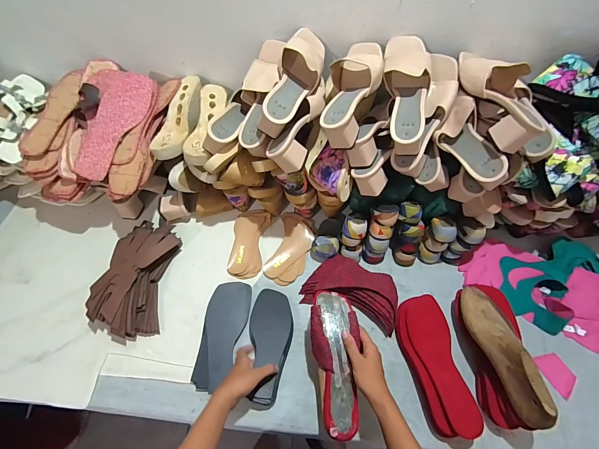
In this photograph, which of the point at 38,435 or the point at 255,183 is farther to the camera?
the point at 38,435

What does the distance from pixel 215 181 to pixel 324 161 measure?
24.6 centimetres

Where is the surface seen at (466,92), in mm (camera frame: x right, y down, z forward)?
(308, -245, 580)

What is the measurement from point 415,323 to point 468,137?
0.372 meters

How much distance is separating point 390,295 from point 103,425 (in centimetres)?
121.0

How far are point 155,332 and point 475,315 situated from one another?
0.636 meters

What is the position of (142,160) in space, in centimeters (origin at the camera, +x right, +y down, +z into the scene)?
(-33.4, -13.6, 66.9)

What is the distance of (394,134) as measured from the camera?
0.561m

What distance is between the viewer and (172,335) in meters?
0.653

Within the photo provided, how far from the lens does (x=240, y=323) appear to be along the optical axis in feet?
2.163

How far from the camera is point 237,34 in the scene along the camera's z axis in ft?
2.089

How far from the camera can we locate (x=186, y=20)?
0.650 m

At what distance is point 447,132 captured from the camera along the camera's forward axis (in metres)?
0.601

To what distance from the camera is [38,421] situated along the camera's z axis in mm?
1095

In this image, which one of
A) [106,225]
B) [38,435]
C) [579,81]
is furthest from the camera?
[38,435]

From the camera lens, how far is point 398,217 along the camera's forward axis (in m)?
0.674

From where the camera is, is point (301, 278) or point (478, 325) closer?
point (478, 325)

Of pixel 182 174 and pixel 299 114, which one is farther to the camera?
pixel 182 174

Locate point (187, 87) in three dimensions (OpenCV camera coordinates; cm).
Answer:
(-26.1, -31.9, 73.1)

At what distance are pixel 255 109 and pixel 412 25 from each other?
0.338 metres

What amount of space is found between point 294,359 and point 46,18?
1064 millimetres

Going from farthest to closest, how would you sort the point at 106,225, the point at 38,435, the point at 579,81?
the point at 38,435
the point at 106,225
the point at 579,81

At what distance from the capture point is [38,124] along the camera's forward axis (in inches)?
26.97
